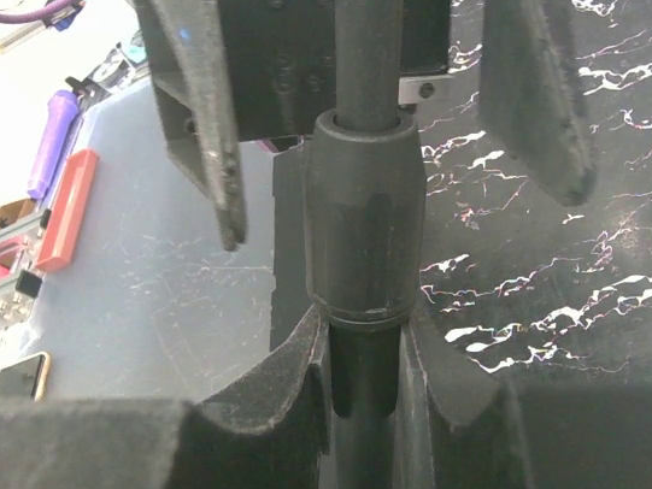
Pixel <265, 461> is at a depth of 5 centimetres.
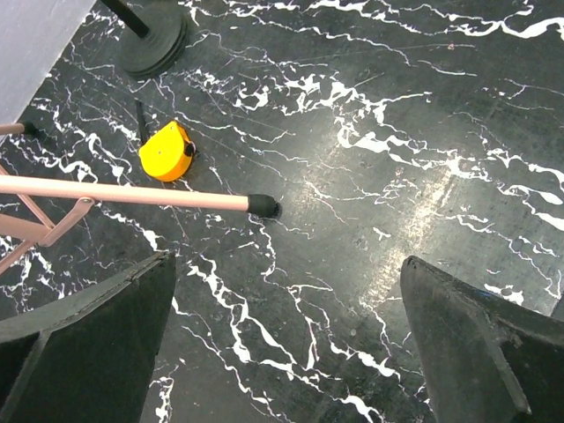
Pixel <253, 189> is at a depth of 38 centimetres.
